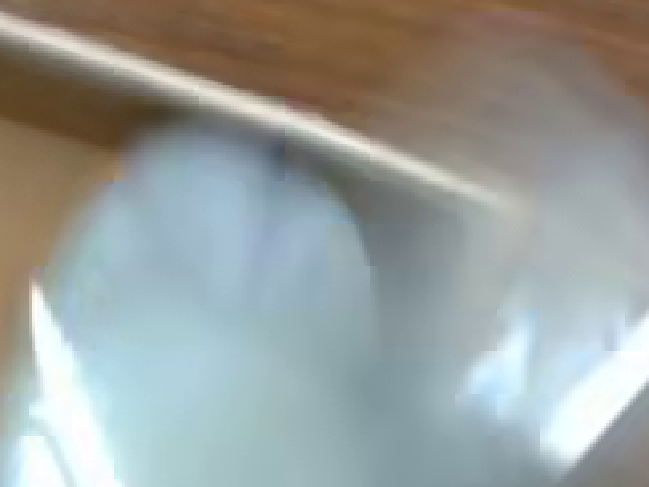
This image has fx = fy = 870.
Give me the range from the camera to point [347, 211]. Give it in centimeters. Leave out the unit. 21.9
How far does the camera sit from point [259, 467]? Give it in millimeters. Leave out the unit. 214
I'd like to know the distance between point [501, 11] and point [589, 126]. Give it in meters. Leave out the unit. 0.036
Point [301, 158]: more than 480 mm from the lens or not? No.
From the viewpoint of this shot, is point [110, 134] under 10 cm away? No.
